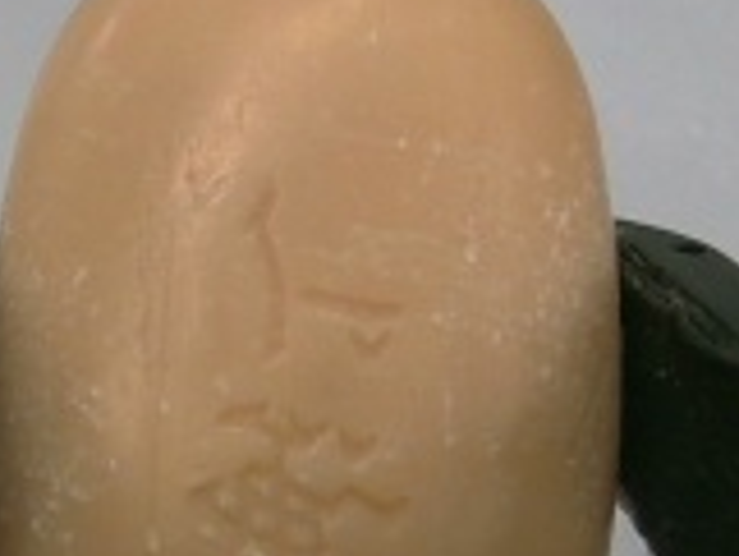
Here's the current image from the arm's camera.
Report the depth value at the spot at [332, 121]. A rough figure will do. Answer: approximately 87 millimeters
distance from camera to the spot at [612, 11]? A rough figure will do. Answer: approximately 249 millimeters
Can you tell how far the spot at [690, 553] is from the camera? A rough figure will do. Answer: approximately 90 millimeters
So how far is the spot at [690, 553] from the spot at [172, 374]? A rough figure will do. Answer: approximately 48 millimeters
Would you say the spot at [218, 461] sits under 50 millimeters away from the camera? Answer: nope
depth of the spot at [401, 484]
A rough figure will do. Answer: approximately 82 millimeters
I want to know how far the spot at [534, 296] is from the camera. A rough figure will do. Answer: approximately 90 millimeters
